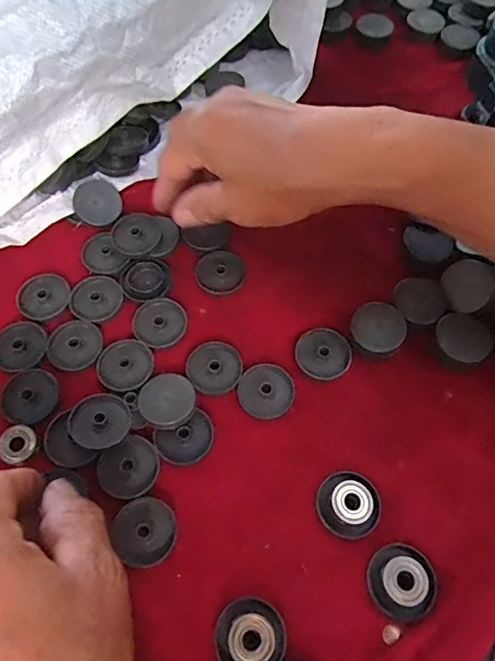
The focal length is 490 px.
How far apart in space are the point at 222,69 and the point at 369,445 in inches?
12.87

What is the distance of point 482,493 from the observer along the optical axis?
0.268 m

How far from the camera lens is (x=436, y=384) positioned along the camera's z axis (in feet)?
0.963

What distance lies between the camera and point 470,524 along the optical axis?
261 mm

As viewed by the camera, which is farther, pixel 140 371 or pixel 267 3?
pixel 267 3

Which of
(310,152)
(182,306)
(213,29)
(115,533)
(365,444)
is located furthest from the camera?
(213,29)

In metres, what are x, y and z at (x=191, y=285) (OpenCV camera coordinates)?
(-0.037, -0.030, 0.327)

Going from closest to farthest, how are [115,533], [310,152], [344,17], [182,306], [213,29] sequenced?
[310,152] < [115,533] < [182,306] < [213,29] < [344,17]

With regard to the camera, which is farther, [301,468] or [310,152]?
[301,468]

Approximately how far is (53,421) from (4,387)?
0.123 ft

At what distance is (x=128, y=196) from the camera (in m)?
0.361

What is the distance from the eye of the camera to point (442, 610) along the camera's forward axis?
9.69 inches

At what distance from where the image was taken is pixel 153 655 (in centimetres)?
23.6

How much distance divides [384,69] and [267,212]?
0.252m

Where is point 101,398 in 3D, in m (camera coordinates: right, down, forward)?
(-0.085, 0.040, 0.288)

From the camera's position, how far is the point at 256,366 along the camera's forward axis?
303 mm

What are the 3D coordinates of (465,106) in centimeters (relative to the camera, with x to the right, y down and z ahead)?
(17.8, -18.2, 40.3)

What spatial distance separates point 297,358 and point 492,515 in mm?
135

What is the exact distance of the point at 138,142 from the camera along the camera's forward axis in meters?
0.361

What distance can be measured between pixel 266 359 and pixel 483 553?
6.10 inches

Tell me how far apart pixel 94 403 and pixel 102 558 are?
111 mm

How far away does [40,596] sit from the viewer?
0.537 feet

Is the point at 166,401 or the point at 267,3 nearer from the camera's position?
the point at 166,401
